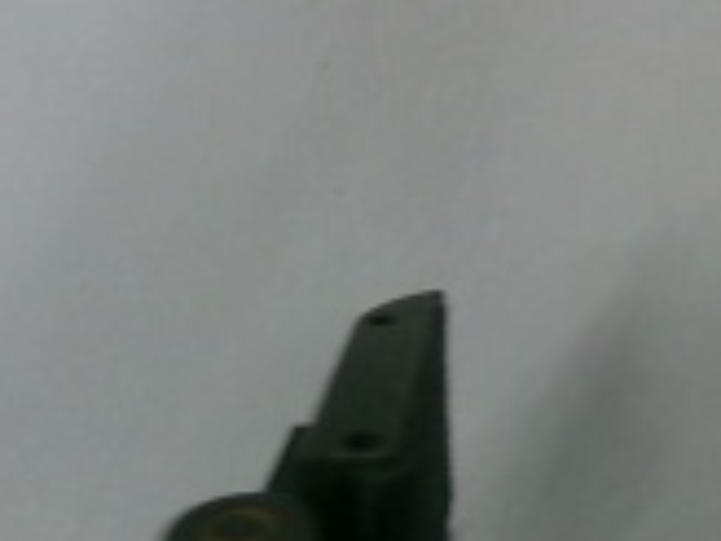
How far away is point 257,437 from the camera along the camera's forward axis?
0.505 feet

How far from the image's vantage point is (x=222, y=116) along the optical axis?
6.43 inches

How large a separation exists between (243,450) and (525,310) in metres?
0.050

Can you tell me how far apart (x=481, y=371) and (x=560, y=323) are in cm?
1.4

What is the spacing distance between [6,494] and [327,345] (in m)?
0.062

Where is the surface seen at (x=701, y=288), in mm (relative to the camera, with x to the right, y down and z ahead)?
(49, 2, 131)

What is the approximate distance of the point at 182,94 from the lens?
16.7 cm

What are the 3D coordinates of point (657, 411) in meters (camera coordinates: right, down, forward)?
(0.042, 0.020, 0.131)

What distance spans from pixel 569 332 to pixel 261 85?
0.065 m

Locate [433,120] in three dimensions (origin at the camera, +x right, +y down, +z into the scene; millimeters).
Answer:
(12, -23, 149)

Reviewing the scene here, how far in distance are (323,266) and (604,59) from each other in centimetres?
5.4

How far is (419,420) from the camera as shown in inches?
3.22

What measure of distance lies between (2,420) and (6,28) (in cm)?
6.8

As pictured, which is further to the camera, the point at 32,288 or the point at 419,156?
the point at 32,288

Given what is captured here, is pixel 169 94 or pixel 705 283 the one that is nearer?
pixel 705 283

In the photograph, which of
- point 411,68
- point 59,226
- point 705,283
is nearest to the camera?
point 705,283

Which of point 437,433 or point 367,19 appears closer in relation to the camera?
point 437,433

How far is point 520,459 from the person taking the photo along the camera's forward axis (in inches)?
5.42

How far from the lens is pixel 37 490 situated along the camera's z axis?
0.552ft

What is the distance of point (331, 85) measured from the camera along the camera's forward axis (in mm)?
156

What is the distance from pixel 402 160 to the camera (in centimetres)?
15.0

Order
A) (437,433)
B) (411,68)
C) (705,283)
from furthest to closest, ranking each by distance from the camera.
(411,68) > (705,283) > (437,433)

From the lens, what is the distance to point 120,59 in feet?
0.564
